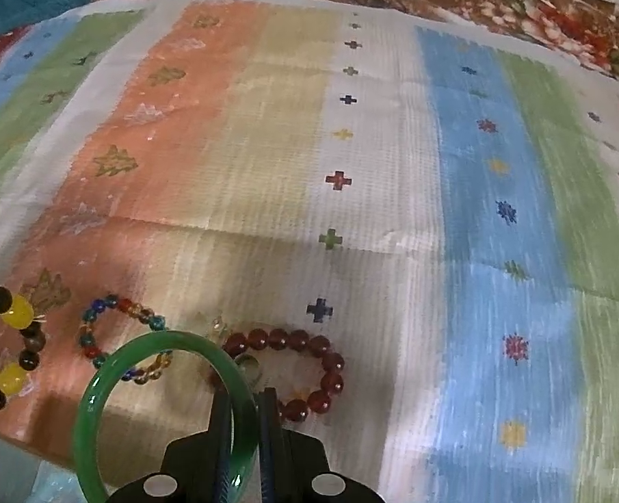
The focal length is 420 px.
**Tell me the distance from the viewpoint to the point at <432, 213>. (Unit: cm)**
The distance between the lens and the point at <432, 213> is 31.5 cm.

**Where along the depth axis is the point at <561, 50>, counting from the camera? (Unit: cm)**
From where the picture was taken, the point at <561, 50> is about 55.1 cm away.

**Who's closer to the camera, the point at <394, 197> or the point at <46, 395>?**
Depth-wise, of the point at <394, 197> and the point at <46, 395>, the nearer is the point at <46, 395>.

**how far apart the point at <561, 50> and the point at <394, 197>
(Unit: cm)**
The vector from the point at <561, 50> to the point at <394, 197> has a length of 52.3 cm.

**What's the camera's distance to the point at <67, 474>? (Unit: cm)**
Looking through the camera, the point at <67, 474> is about 14.4 cm away.

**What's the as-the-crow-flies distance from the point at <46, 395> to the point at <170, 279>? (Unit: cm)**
Taking depth into account, the point at <46, 395> and the point at <170, 279> are 11.4 cm apart.

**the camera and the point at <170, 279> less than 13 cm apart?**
nope

